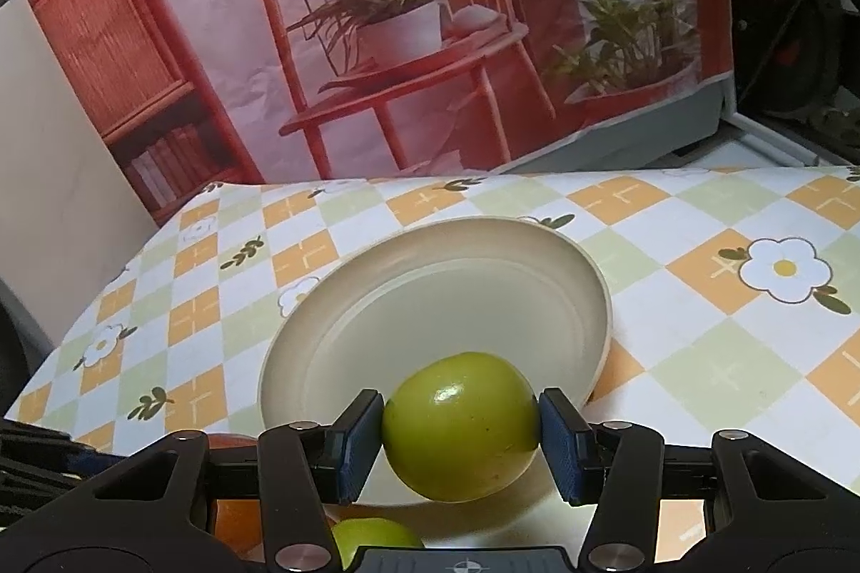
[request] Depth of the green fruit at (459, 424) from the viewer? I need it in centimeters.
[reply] Roughly 12.5 centimeters
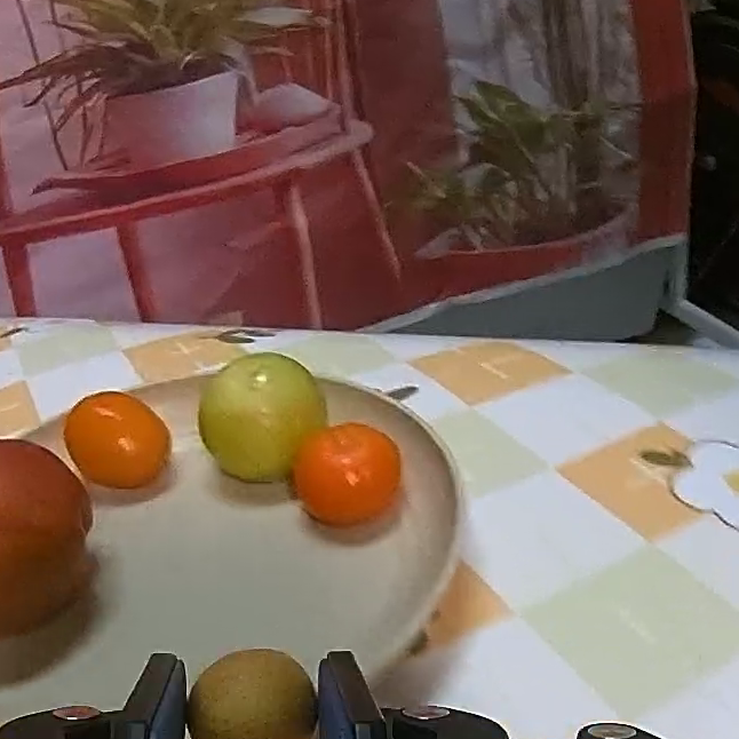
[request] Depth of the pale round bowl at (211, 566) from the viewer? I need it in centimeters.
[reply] Roughly 29.4 centimeters
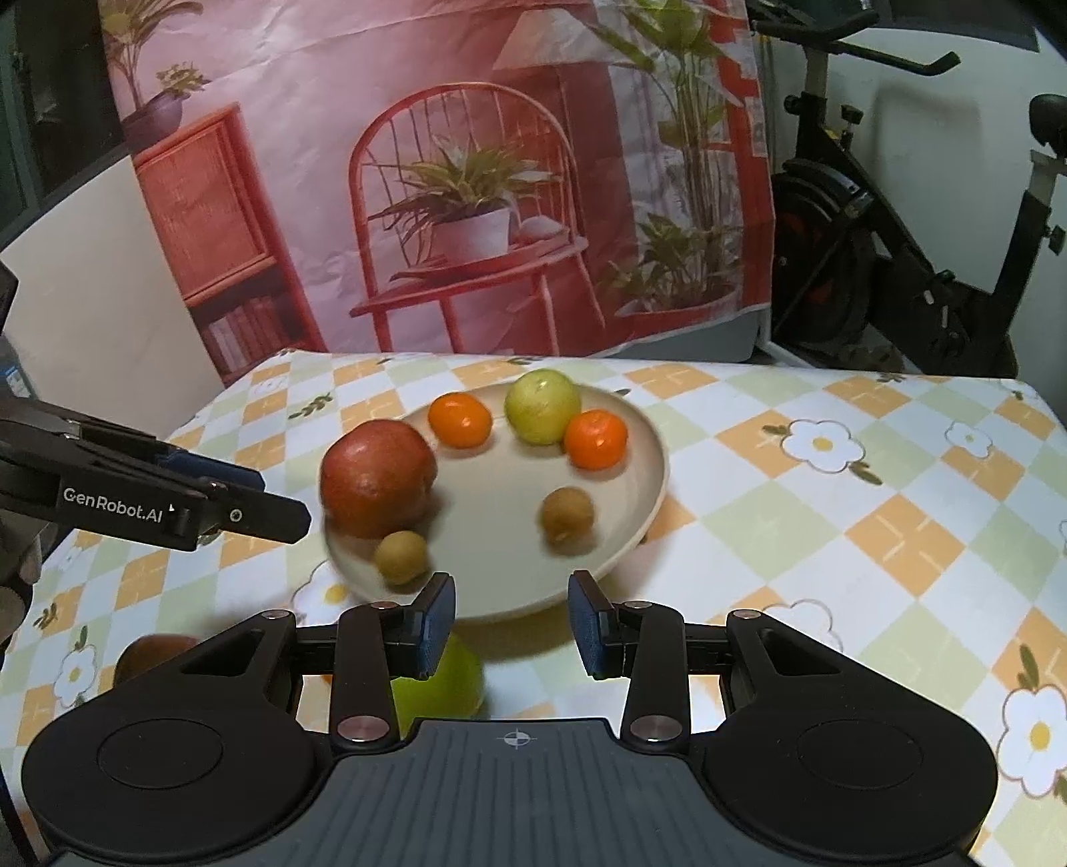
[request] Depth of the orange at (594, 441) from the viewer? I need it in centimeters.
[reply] Roughly 28.0 centimeters
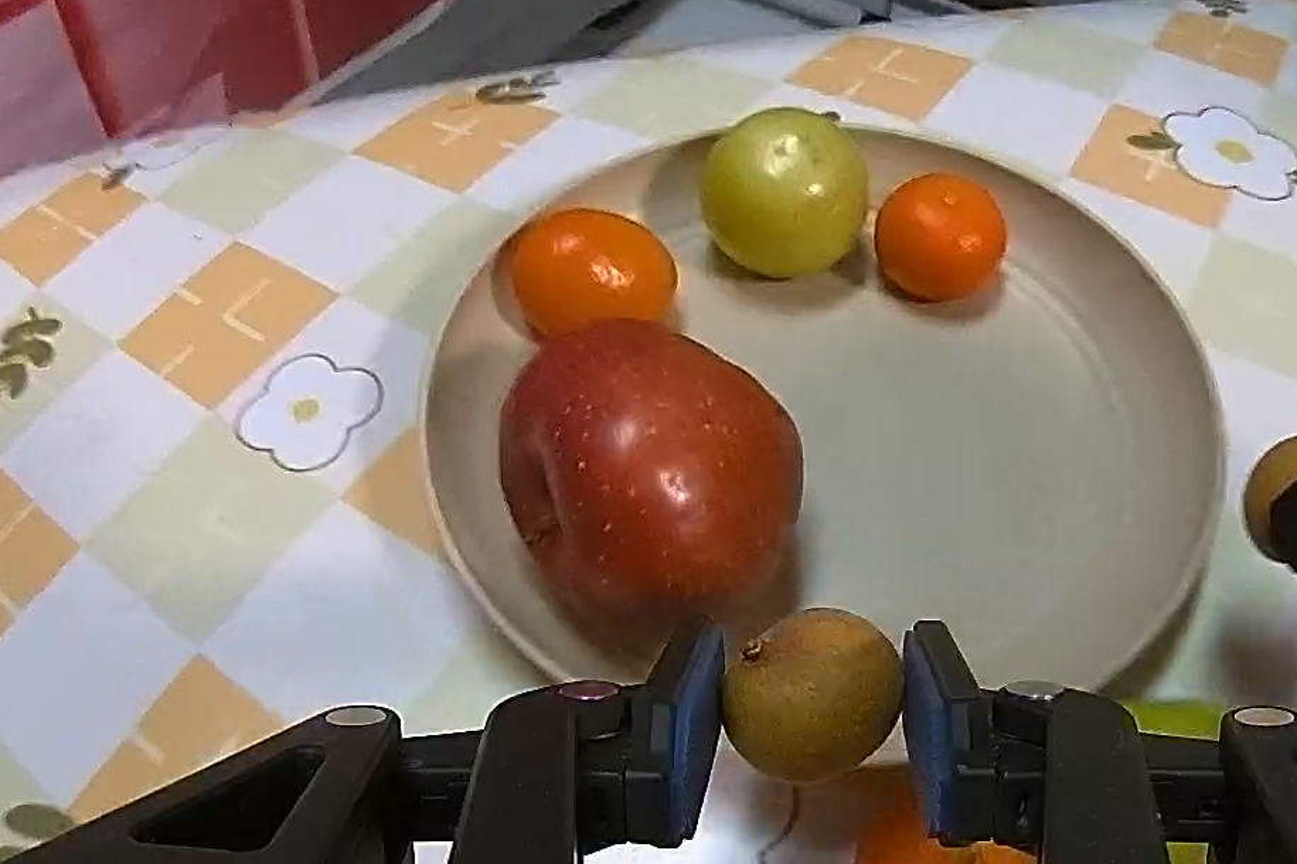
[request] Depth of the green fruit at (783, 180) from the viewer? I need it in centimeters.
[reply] Roughly 28.1 centimeters
